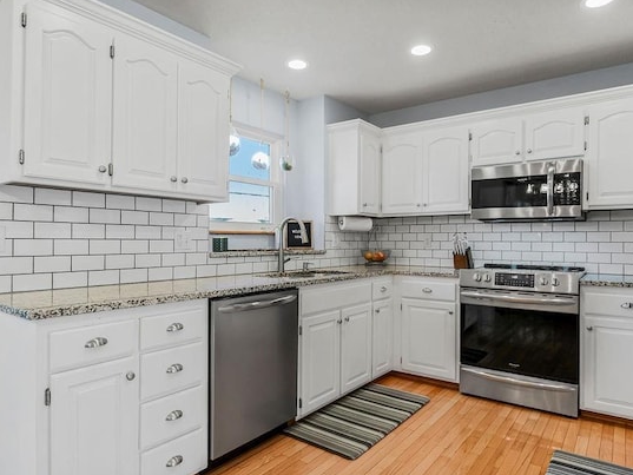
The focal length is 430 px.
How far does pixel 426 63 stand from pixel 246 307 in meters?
2.30

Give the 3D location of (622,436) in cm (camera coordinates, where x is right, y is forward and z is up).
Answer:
(191, 262, -124)

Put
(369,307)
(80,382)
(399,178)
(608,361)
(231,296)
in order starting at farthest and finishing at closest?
(399,178) > (369,307) > (608,361) > (231,296) > (80,382)

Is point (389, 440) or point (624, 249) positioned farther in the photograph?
point (624, 249)

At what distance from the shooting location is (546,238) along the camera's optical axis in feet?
11.7

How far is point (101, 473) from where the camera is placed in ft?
5.89

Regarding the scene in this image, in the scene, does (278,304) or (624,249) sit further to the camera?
(624,249)

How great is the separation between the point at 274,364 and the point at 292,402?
34 cm

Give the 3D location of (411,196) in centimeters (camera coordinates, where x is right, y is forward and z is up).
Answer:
(89, 400, 38)

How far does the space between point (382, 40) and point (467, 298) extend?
1990 mm

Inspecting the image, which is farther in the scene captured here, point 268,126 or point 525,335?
point 268,126

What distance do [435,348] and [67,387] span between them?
8.76 feet

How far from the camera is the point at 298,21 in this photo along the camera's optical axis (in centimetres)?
271

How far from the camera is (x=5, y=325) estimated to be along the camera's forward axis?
183 centimetres

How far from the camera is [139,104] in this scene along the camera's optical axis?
2.32 metres

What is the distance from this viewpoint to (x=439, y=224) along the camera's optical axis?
4.16 meters

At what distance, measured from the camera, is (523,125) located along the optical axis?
3.38 m

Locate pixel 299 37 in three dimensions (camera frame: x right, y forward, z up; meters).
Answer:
(-0.11, 2.90, 1.34)

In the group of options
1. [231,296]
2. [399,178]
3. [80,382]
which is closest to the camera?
[80,382]

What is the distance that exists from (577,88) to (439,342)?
7.73 feet

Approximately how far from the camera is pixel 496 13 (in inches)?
100

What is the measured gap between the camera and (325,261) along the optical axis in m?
4.04

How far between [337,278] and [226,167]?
41.7 inches
